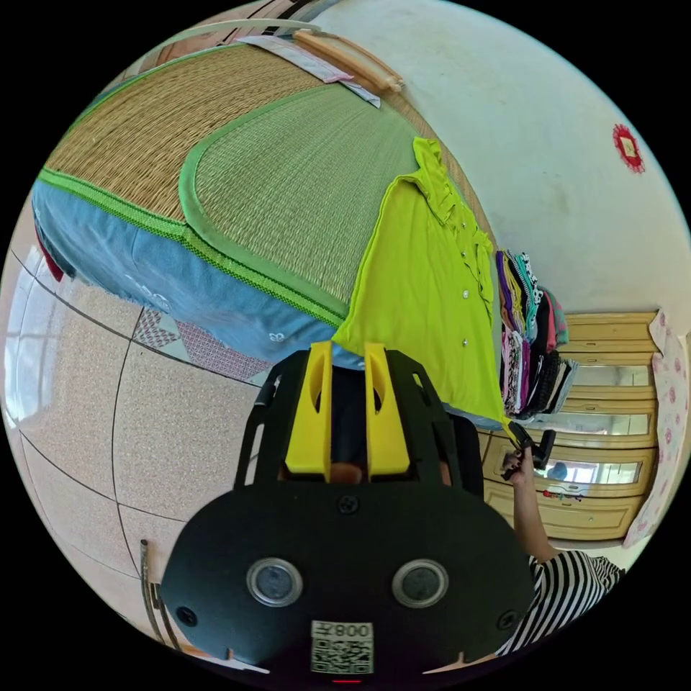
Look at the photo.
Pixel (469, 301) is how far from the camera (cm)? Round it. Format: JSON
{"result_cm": 46}

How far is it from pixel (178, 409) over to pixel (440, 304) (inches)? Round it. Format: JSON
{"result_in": 30}

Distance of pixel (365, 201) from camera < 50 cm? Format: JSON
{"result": true}

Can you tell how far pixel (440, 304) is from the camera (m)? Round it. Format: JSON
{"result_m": 0.35}

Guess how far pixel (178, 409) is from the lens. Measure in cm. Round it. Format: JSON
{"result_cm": 49}

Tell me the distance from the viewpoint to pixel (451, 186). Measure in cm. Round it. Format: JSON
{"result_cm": 45}

